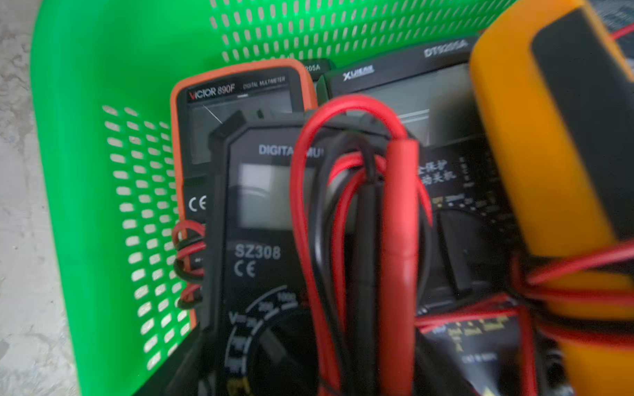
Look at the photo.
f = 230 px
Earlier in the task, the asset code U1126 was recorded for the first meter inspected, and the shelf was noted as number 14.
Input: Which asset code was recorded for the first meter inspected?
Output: The recorded asset code was U1126.
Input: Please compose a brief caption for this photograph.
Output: Assorted digital multimeters and their test leads are gathered in a plastic basket.
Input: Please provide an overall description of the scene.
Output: A green perforated plastic basket holds several digital multimeters, along with red and black test leads. A black unit marked SZ308 lies in front, with an orange-edged unit behind it and a yellow and black device at the right. A pale, mottled surface is visible to the left of the basket.
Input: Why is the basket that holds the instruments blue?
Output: The basket is not blue; it is green.
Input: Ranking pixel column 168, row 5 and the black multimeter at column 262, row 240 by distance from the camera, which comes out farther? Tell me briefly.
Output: Pixel column 168, row 5 is farther.
